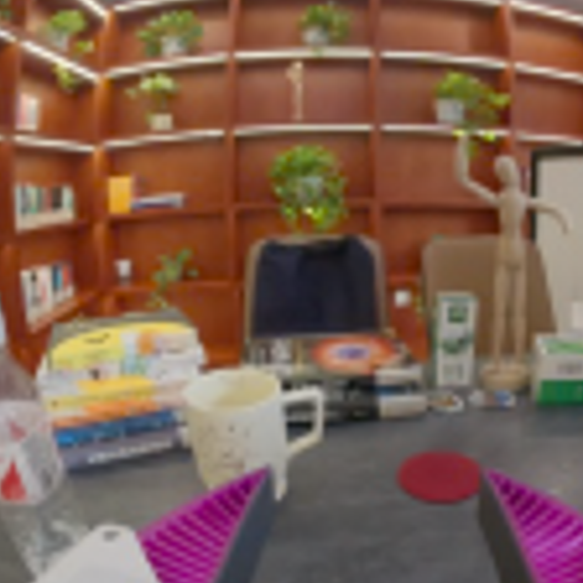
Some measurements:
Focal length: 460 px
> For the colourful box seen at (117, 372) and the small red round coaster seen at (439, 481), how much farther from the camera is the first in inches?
4.7 in
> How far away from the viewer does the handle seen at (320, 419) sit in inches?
15.8 in
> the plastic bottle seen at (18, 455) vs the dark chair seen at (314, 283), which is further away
The dark chair
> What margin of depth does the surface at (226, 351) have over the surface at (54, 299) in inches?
20.2 in
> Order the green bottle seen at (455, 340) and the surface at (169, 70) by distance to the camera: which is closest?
The green bottle seen at (455, 340)
